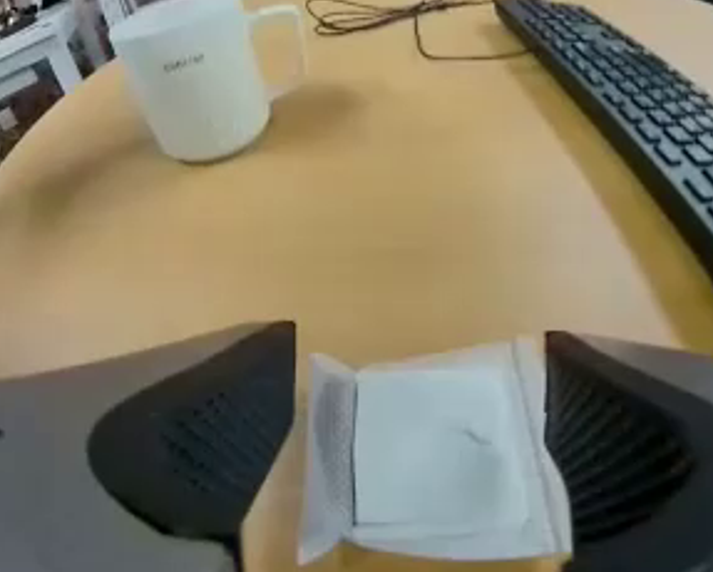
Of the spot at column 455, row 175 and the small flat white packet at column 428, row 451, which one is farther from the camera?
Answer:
spot at column 455, row 175
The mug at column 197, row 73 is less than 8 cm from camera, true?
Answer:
No.
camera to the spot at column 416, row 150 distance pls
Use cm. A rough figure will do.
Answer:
22
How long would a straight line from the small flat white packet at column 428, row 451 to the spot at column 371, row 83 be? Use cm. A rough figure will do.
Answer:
26
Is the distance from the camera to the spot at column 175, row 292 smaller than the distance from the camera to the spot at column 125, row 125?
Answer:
Yes.
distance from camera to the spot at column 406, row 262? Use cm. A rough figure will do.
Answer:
18
